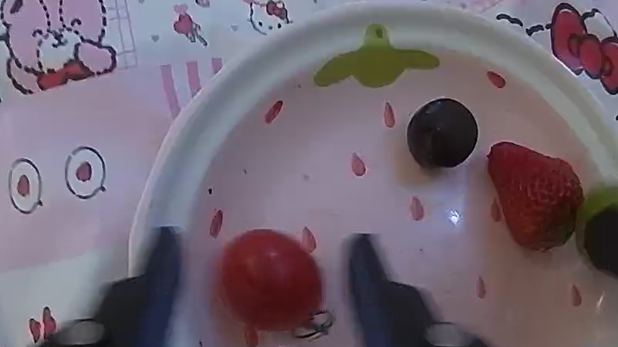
Operator: If this photo were printed on thin paper and viewed through the back against a light, would the small red fruit at x=269, y=284 appear to the right or left of the strawberry at x=539, y=190?
Robot: right
Operator: Reading the objects left to right like words in a sentence, does the strawberry at x=539, y=190 come before or after the small red fruit at x=269, y=284?
Robot: after
Operator: If this image loads line by line from the bottom up, which of the strawberry at x=539, y=190 or the small red fruit at x=269, y=284 appears on screen first?
Robot: the small red fruit
